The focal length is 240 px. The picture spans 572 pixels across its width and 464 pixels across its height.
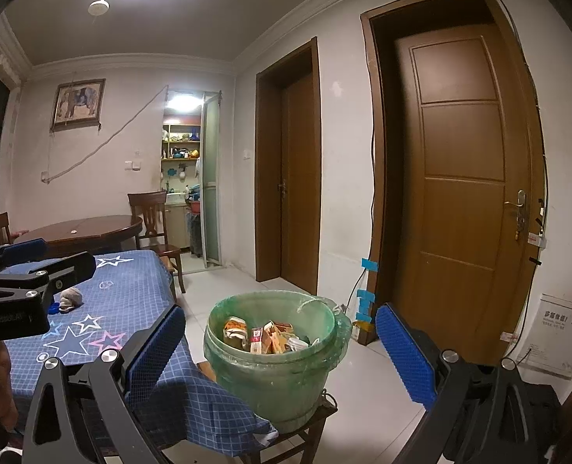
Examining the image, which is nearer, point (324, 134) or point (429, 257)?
point (429, 257)

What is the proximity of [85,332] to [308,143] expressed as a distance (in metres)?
2.083

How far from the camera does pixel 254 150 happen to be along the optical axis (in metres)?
2.303

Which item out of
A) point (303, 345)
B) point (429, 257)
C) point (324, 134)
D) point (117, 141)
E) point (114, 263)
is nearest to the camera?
point (303, 345)

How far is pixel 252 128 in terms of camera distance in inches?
91.39

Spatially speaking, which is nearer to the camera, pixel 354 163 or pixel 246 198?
pixel 354 163

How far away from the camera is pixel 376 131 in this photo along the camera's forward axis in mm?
1237

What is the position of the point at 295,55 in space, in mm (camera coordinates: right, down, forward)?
(91, -1585, 1710)

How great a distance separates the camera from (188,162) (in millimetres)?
3790

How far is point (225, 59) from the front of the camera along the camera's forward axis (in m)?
2.398

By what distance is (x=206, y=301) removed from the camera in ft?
6.629

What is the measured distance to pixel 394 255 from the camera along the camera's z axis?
1392mm

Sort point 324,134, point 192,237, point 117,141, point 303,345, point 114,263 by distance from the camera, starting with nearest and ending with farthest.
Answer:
point 303,345 → point 114,263 → point 324,134 → point 117,141 → point 192,237

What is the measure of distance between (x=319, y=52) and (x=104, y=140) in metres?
2.240

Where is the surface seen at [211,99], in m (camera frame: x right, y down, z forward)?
(-0.950, -1.712, 2.631)

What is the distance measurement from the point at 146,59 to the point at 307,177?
7.665 ft

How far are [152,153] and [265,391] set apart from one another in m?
2.579

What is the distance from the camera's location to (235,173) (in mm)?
2695

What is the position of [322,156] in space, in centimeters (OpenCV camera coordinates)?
(26.0, -53.5, 161.4)

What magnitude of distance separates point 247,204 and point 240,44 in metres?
1.938

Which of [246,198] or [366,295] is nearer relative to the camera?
[366,295]

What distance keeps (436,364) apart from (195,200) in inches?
134.36

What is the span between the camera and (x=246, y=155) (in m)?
2.458
